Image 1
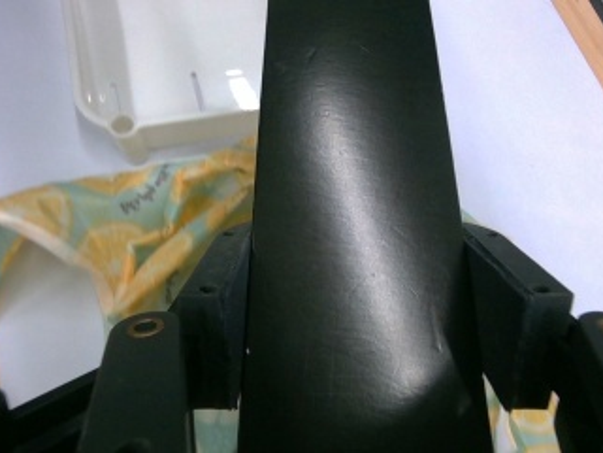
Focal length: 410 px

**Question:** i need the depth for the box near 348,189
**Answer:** 0.096 m

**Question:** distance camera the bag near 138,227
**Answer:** 0.224 m

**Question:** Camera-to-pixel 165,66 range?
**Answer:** 0.299 m

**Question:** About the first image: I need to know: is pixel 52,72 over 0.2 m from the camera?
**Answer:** yes

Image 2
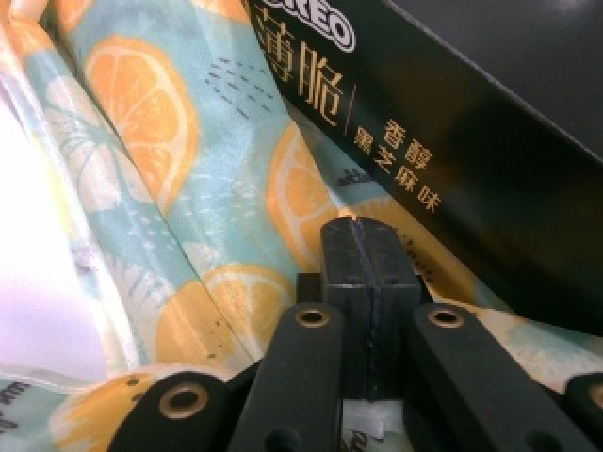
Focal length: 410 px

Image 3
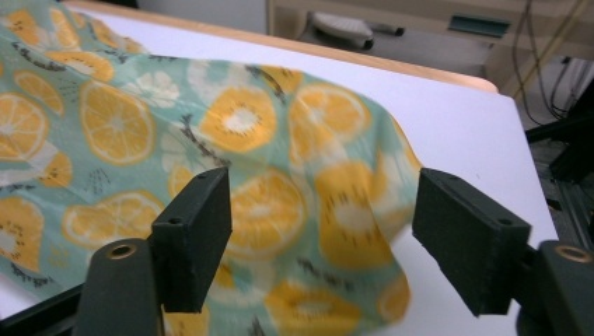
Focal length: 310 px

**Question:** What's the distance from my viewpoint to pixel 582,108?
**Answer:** 1.042 m

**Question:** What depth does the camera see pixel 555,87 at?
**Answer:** 1.262 m

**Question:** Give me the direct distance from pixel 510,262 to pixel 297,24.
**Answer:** 2.019 m

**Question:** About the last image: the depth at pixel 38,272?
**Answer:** 0.179 m

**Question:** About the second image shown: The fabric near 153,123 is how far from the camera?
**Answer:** 0.095 m

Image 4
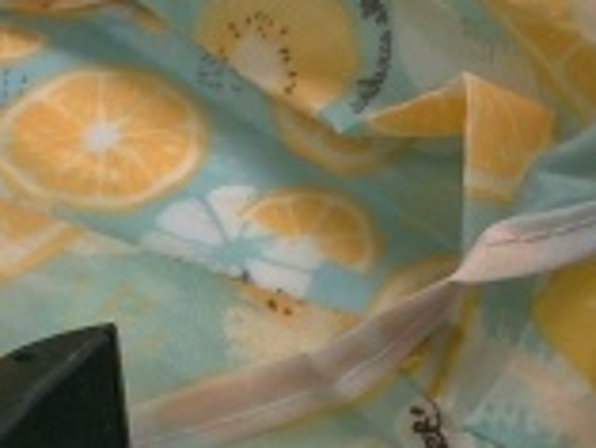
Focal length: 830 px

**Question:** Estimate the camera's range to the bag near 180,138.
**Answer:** 0.217 m

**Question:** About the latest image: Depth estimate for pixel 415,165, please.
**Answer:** 0.193 m

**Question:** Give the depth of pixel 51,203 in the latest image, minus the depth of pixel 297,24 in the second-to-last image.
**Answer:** -1.669 m

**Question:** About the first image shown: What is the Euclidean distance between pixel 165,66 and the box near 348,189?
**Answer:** 0.253 m

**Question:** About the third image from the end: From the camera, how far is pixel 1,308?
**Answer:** 0.094 m

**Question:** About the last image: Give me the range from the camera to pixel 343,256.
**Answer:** 0.192 m

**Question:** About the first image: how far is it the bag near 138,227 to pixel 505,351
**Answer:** 0.197 m

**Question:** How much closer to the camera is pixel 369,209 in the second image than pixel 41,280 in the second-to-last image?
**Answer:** 0.070 m

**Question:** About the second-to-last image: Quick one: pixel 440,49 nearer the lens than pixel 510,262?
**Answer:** no

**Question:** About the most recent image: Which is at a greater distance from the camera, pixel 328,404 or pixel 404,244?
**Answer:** pixel 404,244

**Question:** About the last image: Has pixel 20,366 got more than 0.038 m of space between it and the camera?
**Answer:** yes

